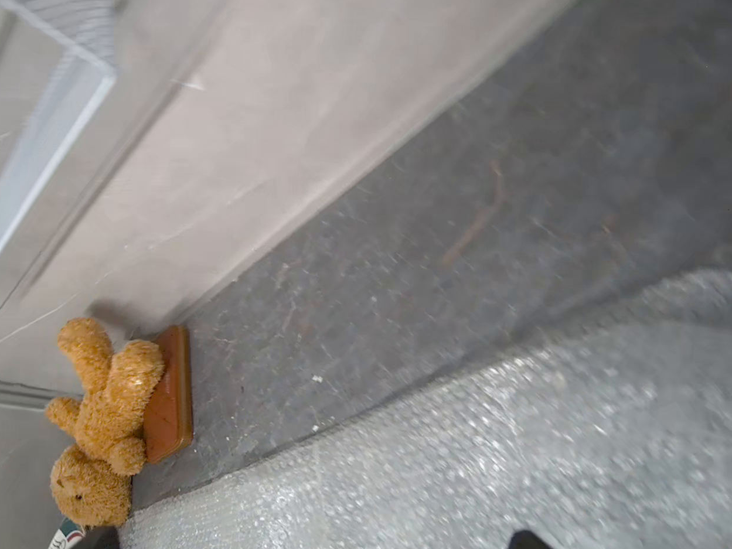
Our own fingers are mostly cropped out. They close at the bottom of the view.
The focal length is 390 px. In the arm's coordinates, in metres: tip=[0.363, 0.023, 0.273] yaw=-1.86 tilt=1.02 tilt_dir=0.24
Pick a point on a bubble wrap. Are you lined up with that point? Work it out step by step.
Bubble wrap: at (692, 452)
Spot straight below the gripper: (554, 506)
Gap right in the picture ≈ 0.084 m
Gap up in the picture ≈ 0.032 m
Picture right, in the arm's axes = (cos(yaw), sin(yaw)) = (cos(-1.86), sin(-1.86)) = (-0.285, -0.958)
Picture up, in the arm's axes = (-sin(yaw), cos(yaw)) = (0.958, -0.285)
Move = gap right × picture right + gap up × picture up = 0.084 × (-0.285, -0.958) + 0.032 × (0.958, -0.285) = (0.007, -0.090) m
Goal = tip + move = (0.363, 0.023) + (0.007, -0.090) = (0.370, -0.067) m
Distance to move = √(0.007² + (-0.090)²) = 0.090 m
Lined up (within 0.02 m)? 0.090 ≥ 0.02, so no
